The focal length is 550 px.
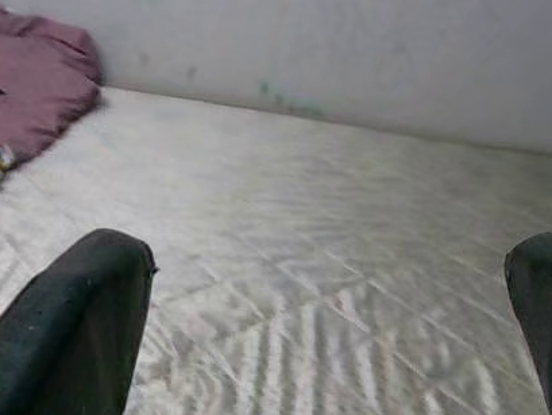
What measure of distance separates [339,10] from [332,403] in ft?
3.083

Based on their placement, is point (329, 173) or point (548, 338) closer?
point (548, 338)

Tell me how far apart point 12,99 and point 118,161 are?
0.281m

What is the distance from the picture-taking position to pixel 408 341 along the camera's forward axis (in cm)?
68.3

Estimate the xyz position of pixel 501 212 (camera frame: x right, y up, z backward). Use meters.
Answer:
(0.428, -0.011, -1.031)

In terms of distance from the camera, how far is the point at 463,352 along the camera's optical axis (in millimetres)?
679

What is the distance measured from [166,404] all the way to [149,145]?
25.09 inches

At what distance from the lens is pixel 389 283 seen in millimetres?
785

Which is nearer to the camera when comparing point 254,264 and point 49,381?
point 49,381

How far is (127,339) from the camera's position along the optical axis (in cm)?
8.9

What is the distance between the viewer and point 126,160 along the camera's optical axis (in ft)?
3.334

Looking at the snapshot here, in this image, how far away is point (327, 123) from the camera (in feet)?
4.378

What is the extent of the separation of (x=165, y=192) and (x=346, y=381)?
0.468 meters

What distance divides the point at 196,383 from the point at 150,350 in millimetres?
69

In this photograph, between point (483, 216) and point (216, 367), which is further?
point (483, 216)

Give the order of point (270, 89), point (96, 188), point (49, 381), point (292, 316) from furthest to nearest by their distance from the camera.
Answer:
point (270, 89), point (96, 188), point (292, 316), point (49, 381)

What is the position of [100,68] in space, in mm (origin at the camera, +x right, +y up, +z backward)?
(-427, 338, -1357)

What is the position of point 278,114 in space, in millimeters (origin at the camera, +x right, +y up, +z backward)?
(7, 227, -1354)

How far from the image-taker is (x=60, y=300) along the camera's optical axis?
7.0cm

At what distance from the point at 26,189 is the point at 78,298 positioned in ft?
2.931

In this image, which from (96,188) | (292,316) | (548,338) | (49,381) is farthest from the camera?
(96,188)

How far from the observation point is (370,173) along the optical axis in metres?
1.106

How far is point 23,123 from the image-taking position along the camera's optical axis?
1.020m
